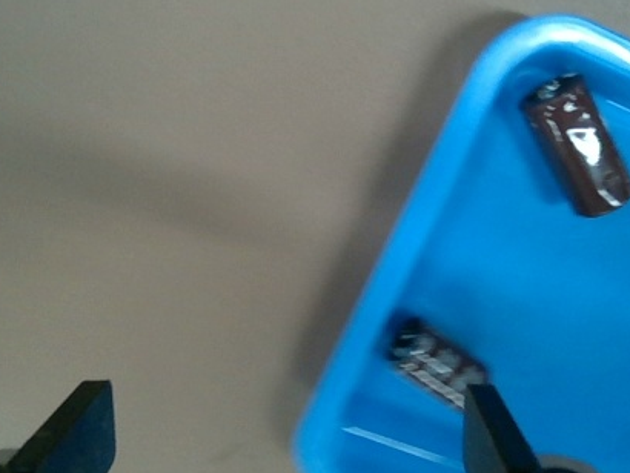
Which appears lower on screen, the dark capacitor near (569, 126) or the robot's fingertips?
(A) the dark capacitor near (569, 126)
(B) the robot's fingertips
(B) the robot's fingertips
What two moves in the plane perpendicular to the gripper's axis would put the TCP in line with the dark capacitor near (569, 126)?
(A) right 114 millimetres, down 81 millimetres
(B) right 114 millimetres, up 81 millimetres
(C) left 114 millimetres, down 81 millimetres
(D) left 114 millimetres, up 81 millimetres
(B) right 114 millimetres, up 81 millimetres
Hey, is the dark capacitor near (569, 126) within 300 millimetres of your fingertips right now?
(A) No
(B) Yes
(B) Yes
